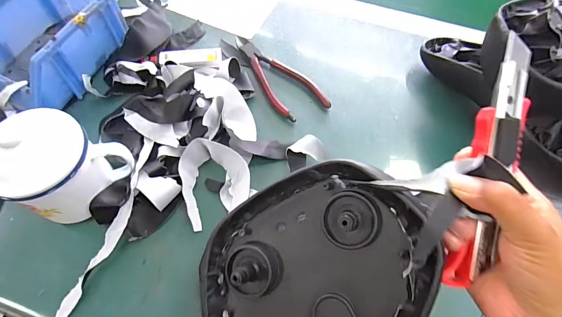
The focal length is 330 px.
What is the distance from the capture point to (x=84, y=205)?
1.056 feet

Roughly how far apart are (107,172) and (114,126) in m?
0.06

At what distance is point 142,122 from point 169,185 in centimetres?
8.5

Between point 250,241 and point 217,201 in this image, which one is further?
point 217,201

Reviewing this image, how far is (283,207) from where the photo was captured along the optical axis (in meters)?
0.28

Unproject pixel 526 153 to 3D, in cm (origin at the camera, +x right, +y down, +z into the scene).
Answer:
(25.0, -0.5, 34.1)

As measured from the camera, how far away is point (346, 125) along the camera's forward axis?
0.41 meters

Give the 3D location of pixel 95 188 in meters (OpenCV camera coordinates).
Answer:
(-0.180, 0.029, 0.325)

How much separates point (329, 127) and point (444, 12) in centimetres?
30.5

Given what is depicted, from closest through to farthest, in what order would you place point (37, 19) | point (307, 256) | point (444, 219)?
1. point (444, 219)
2. point (307, 256)
3. point (37, 19)

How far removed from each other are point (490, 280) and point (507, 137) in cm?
9.3

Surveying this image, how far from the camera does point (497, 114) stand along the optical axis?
220 mm

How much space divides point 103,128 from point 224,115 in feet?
0.46

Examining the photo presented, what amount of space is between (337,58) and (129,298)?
1.235 ft

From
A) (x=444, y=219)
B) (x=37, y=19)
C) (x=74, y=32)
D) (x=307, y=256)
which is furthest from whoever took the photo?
(x=37, y=19)

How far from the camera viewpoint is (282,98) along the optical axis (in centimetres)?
42.8

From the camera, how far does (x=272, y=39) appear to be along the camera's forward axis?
0.47 m

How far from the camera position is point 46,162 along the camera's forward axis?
0.909ft

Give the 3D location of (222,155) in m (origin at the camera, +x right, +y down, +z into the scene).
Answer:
(-0.064, -0.003, 0.364)

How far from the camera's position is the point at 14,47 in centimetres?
43.2

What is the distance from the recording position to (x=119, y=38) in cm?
44.1

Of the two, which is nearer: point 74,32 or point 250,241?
point 250,241

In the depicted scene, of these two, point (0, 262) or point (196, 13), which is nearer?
point (0, 262)
